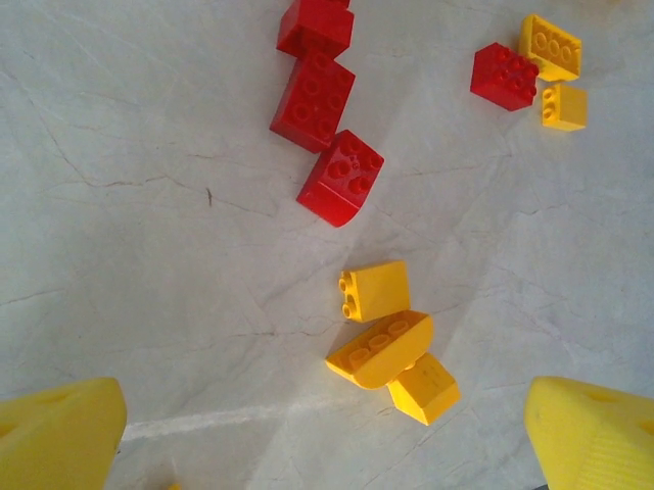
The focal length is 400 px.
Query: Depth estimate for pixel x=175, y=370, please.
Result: 20.6cm
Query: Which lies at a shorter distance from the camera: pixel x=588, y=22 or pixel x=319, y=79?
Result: pixel x=319, y=79
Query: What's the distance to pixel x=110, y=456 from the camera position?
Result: 8.7cm
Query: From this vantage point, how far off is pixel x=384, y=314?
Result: 24.7cm
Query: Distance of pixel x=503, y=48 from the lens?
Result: 28.1cm
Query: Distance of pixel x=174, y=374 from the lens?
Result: 20.6cm
